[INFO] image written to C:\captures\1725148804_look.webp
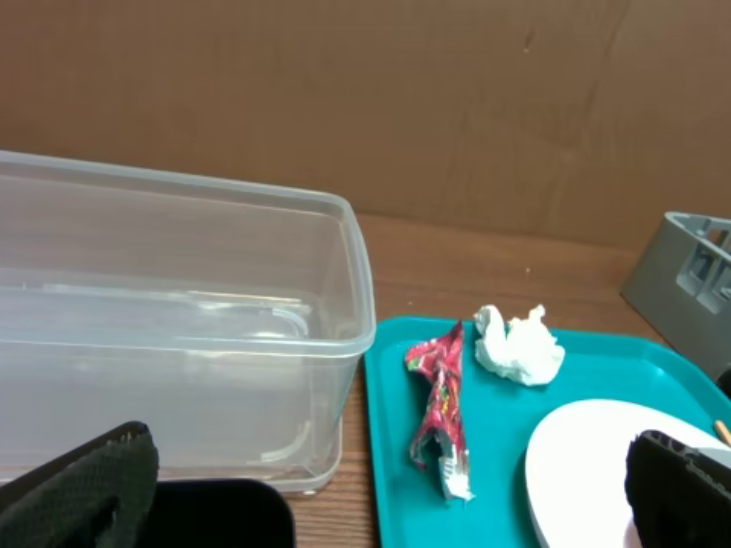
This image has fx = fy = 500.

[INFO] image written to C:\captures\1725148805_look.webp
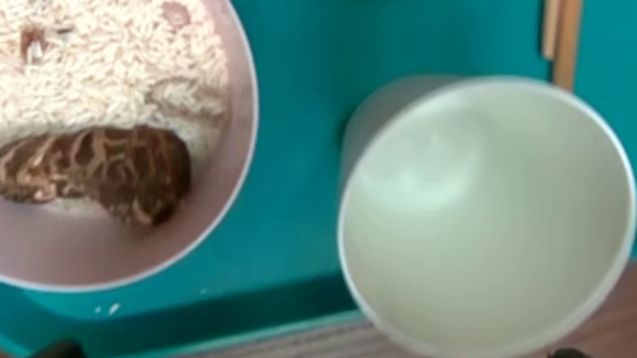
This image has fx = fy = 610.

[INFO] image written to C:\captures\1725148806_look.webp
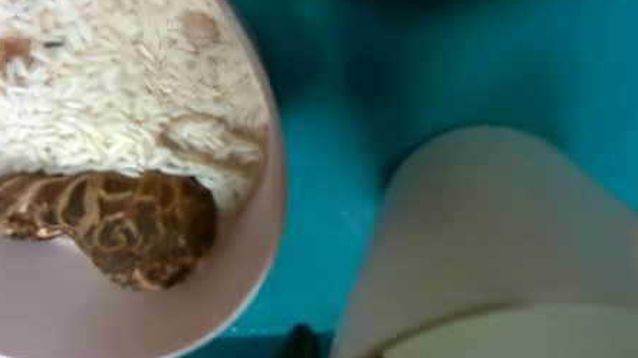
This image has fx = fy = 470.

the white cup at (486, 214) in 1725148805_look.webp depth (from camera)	8 inches.
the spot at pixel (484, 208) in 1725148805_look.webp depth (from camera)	8 inches.
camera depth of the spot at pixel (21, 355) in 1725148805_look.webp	9 inches.
